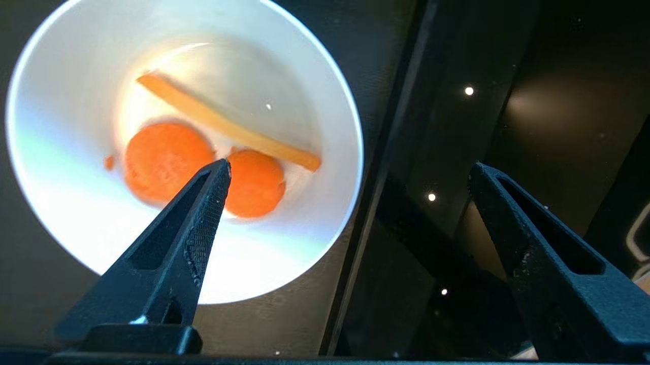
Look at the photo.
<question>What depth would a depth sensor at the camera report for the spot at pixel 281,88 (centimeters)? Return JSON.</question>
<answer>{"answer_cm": 14.5}</answer>
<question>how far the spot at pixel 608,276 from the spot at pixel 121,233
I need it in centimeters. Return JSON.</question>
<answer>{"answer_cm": 16.4}</answer>
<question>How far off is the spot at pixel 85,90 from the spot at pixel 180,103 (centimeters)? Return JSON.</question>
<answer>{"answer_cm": 3.4}</answer>
